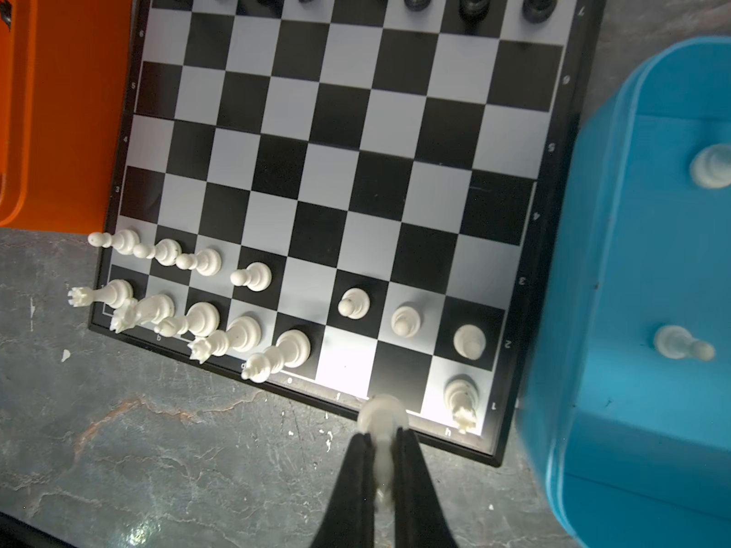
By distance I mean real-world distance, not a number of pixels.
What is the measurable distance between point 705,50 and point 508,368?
0.141 metres

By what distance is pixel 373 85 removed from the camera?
17.2 cm

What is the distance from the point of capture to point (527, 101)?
15.3 cm

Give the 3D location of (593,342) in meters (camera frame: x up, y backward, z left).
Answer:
(-0.034, -0.159, -0.123)

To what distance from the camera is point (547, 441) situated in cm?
12.3

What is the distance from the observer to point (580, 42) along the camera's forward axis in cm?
14.6

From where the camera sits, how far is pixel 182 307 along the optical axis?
0.671 feet

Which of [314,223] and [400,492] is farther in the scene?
[314,223]

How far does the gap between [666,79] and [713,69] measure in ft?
0.045

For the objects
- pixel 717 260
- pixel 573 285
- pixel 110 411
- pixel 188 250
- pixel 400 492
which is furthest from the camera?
pixel 110 411

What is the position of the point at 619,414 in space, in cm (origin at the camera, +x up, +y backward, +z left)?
(-7.0, -15.6, -13.6)

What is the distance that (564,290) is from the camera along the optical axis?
0.429 ft

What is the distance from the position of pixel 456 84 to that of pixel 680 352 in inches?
6.67

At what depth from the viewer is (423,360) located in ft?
0.548

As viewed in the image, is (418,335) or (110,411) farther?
(110,411)

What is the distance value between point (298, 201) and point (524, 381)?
160 millimetres

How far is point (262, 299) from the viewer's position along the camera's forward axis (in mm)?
190

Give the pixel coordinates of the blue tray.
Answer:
[664,260]
